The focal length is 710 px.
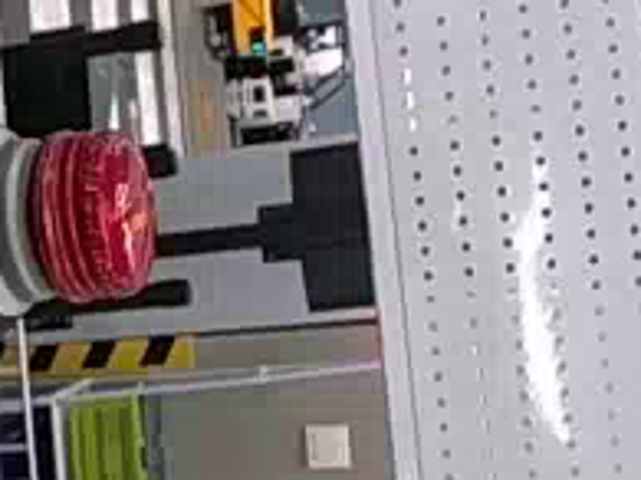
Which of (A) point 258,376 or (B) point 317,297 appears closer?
(B) point 317,297

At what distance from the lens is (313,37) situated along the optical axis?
28.031 feet

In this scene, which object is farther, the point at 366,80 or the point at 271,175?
the point at 271,175

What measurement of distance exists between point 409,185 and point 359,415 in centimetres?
172.0

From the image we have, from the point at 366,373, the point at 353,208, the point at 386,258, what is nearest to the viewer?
the point at 386,258

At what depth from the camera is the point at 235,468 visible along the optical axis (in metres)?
2.106

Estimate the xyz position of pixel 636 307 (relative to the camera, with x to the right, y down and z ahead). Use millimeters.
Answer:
(188, 41, 474)

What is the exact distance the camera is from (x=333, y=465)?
2.095m

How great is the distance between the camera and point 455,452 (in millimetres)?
468

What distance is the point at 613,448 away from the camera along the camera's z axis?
472mm

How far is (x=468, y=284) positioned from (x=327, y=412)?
170.5 cm

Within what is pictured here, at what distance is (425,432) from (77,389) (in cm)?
169.7

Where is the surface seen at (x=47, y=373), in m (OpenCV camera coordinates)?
(-0.842, 0.415, 2.098)

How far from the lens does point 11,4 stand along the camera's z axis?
2.766 m

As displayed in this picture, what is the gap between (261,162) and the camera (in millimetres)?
2153

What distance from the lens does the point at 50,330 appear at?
221.3cm

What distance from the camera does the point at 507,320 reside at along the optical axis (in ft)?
1.545

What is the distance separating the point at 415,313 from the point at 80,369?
1837 mm

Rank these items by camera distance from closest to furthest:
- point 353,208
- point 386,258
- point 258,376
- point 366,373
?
point 386,258 → point 353,208 → point 258,376 → point 366,373

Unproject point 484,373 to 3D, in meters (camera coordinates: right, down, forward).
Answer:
(0.099, 0.083, 0.470)

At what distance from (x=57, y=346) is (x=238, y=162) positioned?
82.1 centimetres

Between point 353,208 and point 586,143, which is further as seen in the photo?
point 353,208

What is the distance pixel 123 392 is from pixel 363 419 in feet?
2.296
